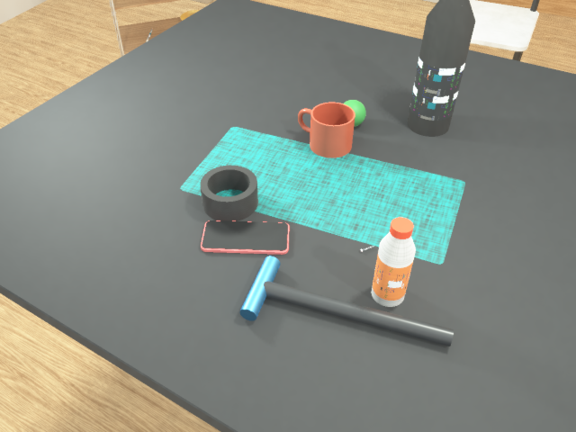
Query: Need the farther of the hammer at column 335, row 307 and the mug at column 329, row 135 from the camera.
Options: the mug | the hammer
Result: the mug
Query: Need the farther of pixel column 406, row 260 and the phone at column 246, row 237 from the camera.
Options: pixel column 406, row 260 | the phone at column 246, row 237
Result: the phone at column 246, row 237
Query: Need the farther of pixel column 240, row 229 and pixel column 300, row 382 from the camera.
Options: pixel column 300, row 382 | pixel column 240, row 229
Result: pixel column 240, row 229
